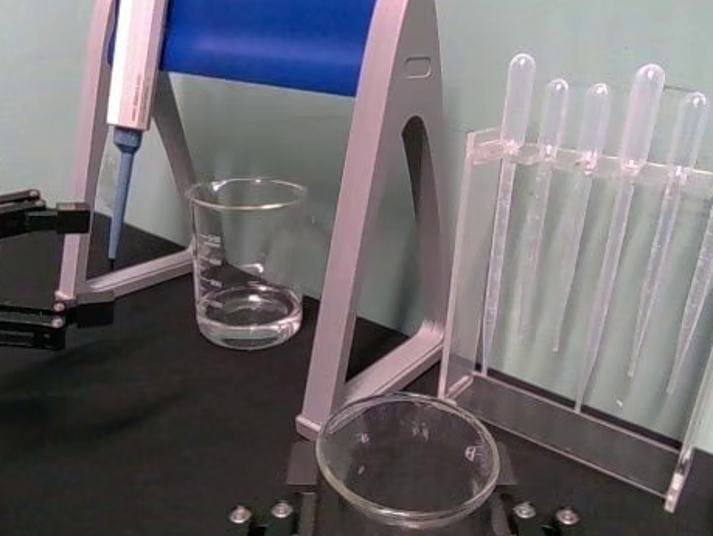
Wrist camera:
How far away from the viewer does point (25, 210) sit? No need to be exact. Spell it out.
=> Thirty-five centimetres
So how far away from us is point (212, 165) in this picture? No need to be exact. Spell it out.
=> Sixty-four centimetres
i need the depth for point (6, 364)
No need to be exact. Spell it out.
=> Forty-five centimetres
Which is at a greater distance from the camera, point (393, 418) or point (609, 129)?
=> Point (609, 129)
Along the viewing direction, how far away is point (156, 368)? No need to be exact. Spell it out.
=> Forty-five centimetres
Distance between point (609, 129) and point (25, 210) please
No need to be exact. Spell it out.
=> Thirty-three centimetres
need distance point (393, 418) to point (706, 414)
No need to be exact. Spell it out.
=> Thirty-one centimetres
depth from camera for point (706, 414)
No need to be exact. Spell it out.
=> Thirty-eight centimetres
